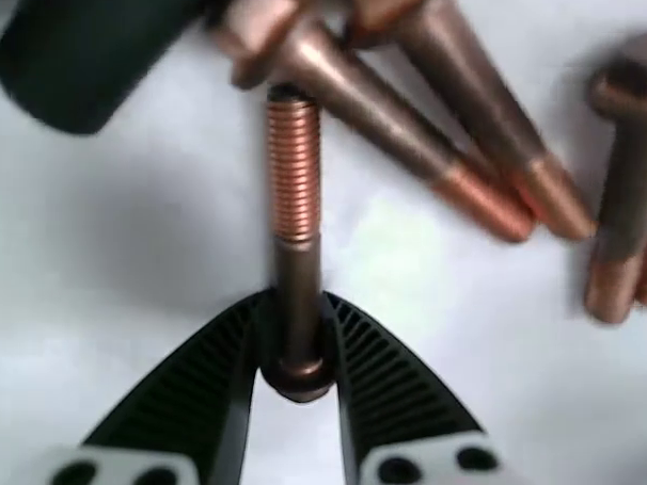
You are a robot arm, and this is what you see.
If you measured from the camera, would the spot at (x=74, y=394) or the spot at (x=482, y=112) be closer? the spot at (x=482, y=112)
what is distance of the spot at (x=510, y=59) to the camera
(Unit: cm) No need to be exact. approximately 11 cm
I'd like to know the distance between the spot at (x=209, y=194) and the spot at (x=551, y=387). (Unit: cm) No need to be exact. approximately 13 cm
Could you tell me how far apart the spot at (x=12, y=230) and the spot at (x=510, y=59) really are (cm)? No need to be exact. approximately 12 cm
